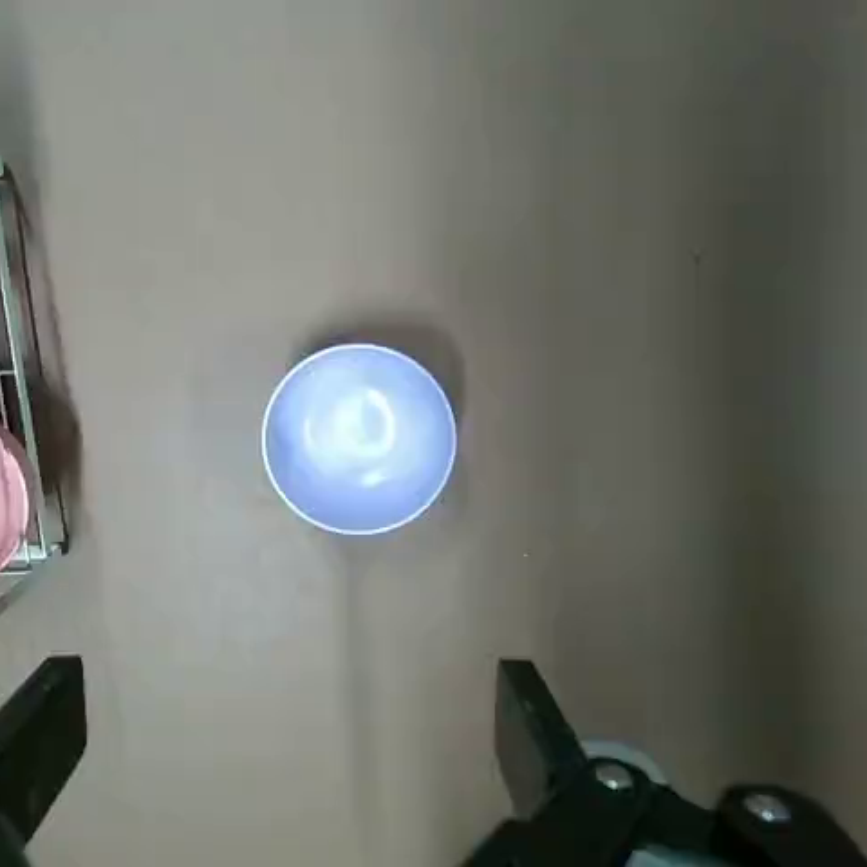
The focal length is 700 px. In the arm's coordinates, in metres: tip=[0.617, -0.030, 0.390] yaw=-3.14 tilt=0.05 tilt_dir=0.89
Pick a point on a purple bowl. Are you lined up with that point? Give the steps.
Purple bowl: pixel (360, 439)
Where the gripper would land: (345, 427)
Error right in the image ≈ 0.011 m
Error up in the image ≈ -0.009 m
Image right, in the arm's axes = (cos(yaw), sin(yaw)) = (cos(-3.14), sin(-3.14)) = (-1.000, -0.002)
Image up, in the arm's axes = (-sin(yaw), cos(yaw)) = (0.002, -1.000)
Move = error right * image right + error up * image up = 0.011 * (-1.000, -0.002) + (-0.009) * (0.002, -1.000) = (-0.011, 0.009) m
New position = tip + move = (0.617, -0.030) + (-0.011, 0.009) = (0.606, -0.021) m
Length of the move = sqrt((-0.011)^2 + 0.009^2) = 0.014 m
Lined up (within 0.02 m)? 0.014 < 0.02, so yes
